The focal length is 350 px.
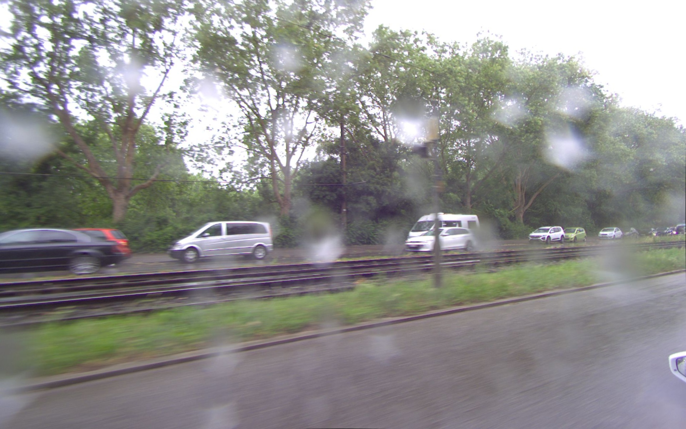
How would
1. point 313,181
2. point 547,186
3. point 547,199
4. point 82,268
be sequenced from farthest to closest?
point 547,186
point 547,199
point 313,181
point 82,268

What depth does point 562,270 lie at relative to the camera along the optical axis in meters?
8.52

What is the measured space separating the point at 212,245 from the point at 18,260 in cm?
707

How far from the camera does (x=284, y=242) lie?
24.9m

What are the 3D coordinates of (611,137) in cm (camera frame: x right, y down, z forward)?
(3254, -941, 4309)

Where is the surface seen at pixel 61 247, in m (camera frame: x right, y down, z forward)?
(-8.50, 0.88, 10.52)

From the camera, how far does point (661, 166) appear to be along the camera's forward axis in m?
50.7

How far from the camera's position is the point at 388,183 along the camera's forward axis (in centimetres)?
2861

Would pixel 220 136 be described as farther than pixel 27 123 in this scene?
Yes

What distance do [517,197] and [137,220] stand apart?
41.8m

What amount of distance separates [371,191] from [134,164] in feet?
59.2

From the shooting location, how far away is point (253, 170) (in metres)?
34.4

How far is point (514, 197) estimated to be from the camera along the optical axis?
44.9 metres

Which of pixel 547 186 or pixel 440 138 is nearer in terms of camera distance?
pixel 440 138

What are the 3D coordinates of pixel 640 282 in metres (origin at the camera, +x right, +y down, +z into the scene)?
(7.15, 1.52, 8.54)

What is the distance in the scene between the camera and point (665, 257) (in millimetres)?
11658

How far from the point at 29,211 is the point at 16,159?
14.8 feet

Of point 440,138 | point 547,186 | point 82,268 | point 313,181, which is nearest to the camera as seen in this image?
point 440,138

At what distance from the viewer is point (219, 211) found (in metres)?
23.2

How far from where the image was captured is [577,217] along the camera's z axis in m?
51.3

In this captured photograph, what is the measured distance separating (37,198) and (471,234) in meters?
24.1

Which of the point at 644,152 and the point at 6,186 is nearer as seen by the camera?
the point at 6,186

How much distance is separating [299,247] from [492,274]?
57.0 ft
